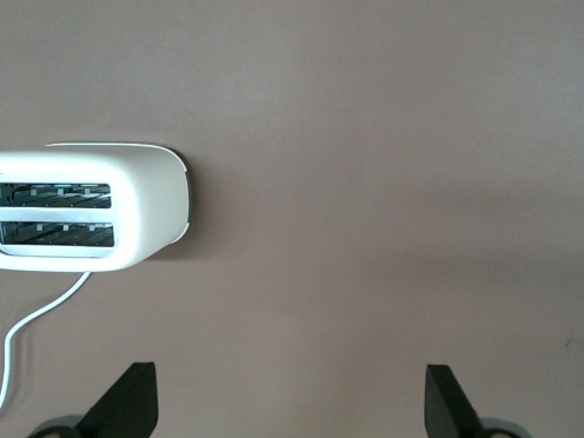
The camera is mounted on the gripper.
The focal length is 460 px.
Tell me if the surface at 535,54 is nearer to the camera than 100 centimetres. yes
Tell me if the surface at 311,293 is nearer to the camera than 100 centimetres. yes
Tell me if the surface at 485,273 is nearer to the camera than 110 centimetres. yes
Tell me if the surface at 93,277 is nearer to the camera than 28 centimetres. no
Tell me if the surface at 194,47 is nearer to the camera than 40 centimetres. no
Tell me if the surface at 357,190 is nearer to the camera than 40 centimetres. no
